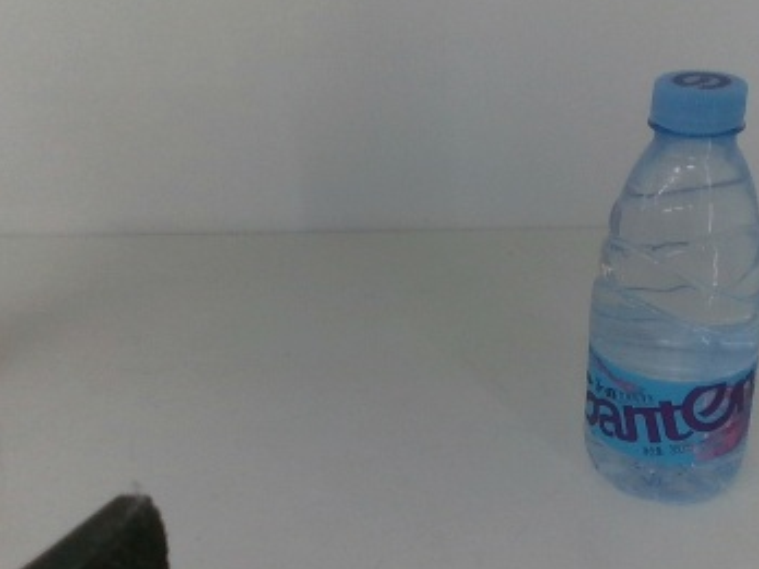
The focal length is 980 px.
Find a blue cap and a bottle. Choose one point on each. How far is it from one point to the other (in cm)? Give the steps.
Blue cap: pixel (701, 97), depth ≈ 33.6 cm
Bottle: pixel (681, 282), depth ≈ 36.1 cm
Difference in the image plane ≈ 6.2 cm
Depth difference = 36.1 − 33.6 = 2.5 cm
Distance = √(difference in the image plane² + depth difference²) = √(6.2² + 2.5²) = 6.7 cm
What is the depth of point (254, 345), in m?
0.521
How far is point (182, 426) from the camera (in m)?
0.455
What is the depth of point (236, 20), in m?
0.580
